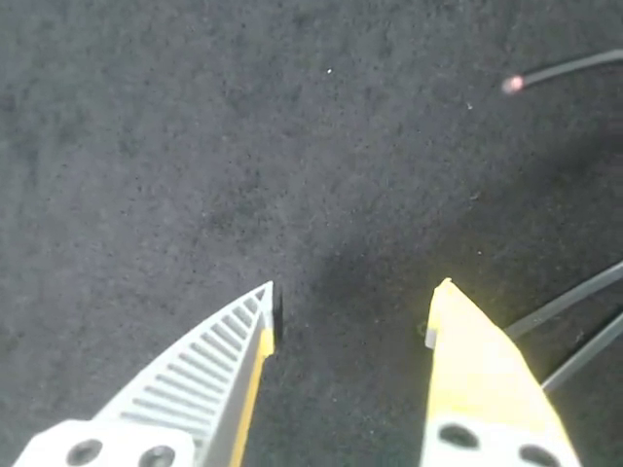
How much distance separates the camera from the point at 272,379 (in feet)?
0.51

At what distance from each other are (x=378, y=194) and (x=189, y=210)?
2.48 inches

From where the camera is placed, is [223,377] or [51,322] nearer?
[223,377]

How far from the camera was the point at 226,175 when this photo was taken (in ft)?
0.48

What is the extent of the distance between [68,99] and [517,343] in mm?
170

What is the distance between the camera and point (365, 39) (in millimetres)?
137

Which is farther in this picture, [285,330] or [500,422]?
[285,330]

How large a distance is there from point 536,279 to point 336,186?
0.07 meters

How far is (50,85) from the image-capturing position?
0.14 meters

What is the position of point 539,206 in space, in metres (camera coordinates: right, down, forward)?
(0.078, -0.007, 0.145)

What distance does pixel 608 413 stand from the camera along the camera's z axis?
156mm

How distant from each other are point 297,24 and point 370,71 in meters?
0.03

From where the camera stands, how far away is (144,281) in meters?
0.15

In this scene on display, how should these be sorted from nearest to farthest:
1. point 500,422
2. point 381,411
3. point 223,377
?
point 500,422 → point 223,377 → point 381,411

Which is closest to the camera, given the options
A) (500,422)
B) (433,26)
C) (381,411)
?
(500,422)

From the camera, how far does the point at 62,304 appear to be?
15.4 cm

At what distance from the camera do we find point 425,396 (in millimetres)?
156

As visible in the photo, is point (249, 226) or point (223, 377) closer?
point (223, 377)

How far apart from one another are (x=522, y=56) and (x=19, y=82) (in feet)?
0.52

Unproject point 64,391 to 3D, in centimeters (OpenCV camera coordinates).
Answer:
(-8.5, 5.9, 15.9)

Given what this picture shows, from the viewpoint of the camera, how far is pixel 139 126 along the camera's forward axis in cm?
14.4

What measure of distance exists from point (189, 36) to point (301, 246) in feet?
0.25

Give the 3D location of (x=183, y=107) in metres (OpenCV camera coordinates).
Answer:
(-0.038, -0.039, 0.143)
